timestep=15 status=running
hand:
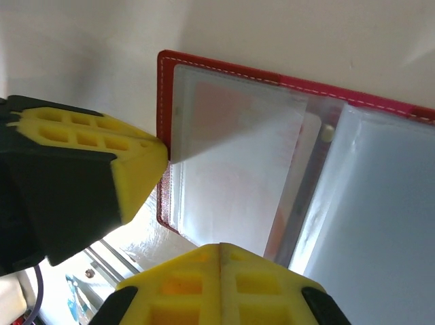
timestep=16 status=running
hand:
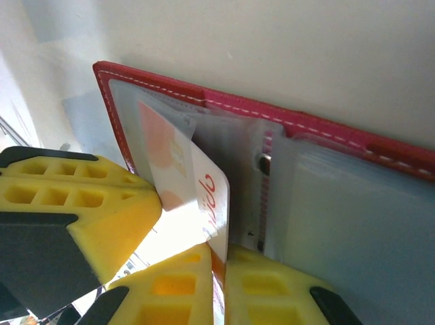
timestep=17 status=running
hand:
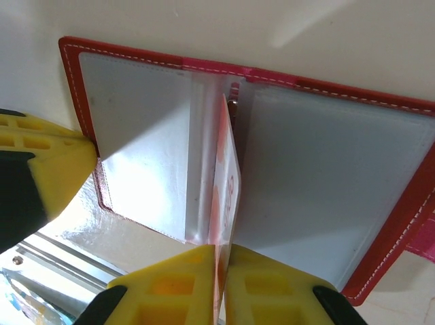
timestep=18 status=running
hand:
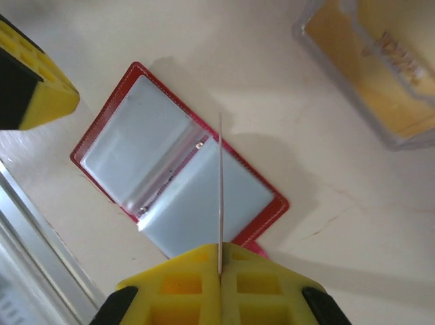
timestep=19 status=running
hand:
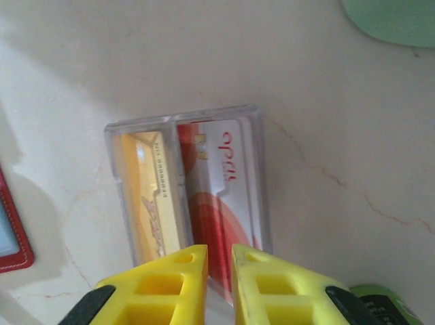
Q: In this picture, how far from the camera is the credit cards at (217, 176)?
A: 11.4 cm
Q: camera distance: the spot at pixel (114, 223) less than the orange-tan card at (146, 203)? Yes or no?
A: no
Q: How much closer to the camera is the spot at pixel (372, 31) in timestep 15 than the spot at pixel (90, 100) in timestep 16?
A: 6.2 cm
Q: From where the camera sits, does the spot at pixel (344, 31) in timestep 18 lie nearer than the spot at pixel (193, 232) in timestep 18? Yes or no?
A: yes
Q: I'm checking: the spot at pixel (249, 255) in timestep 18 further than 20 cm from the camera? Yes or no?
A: no
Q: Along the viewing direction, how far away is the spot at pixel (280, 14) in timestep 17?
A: 8.4 cm
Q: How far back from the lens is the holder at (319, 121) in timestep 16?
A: 5.5 cm
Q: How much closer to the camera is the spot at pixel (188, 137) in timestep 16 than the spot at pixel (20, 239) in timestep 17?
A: 4.4 cm
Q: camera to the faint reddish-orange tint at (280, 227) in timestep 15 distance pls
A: 11.5 cm
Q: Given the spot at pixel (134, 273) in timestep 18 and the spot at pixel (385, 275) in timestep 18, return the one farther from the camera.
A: the spot at pixel (134, 273) in timestep 18
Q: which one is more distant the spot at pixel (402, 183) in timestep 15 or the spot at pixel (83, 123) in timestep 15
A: the spot at pixel (83, 123) in timestep 15
